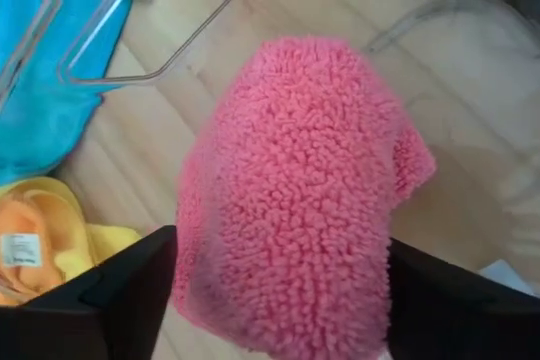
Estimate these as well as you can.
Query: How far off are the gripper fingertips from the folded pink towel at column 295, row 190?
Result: The gap is 36 millimetres.
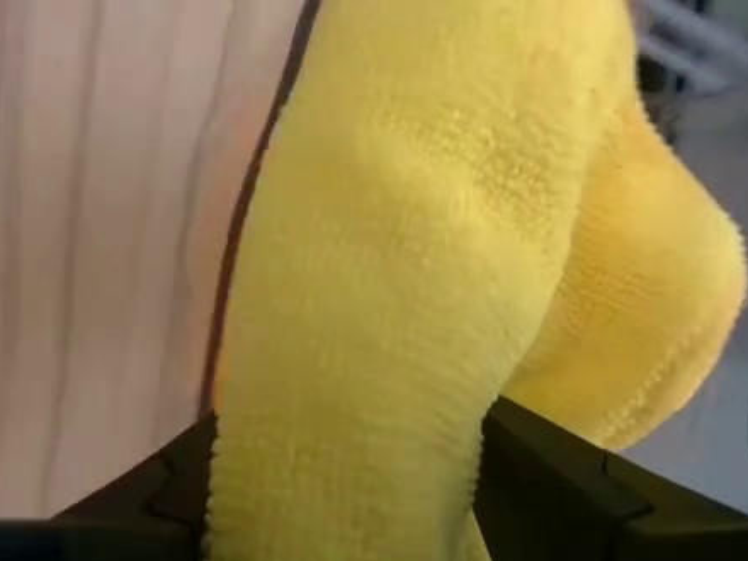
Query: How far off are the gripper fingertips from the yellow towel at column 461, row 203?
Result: The gap is 45 millimetres.
